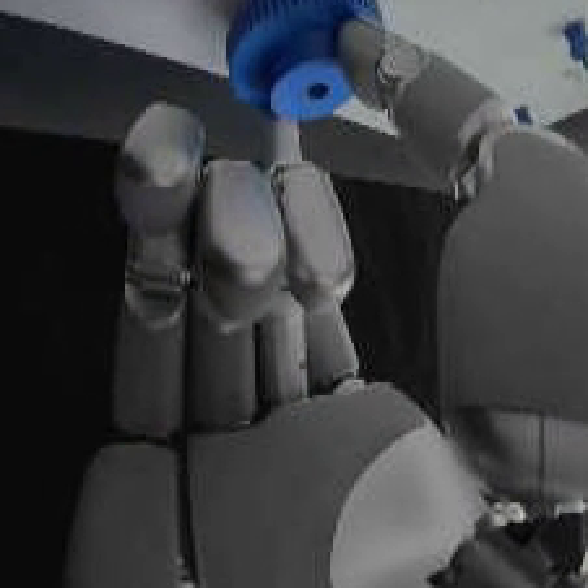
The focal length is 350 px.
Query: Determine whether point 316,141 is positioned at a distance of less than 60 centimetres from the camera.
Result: yes
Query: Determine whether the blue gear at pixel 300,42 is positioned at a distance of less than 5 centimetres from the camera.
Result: no
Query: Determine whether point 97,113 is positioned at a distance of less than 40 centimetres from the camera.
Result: yes
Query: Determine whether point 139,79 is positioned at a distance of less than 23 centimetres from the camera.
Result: yes
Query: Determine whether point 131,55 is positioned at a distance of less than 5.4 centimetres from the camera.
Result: no
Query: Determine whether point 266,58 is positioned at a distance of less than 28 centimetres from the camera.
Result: yes
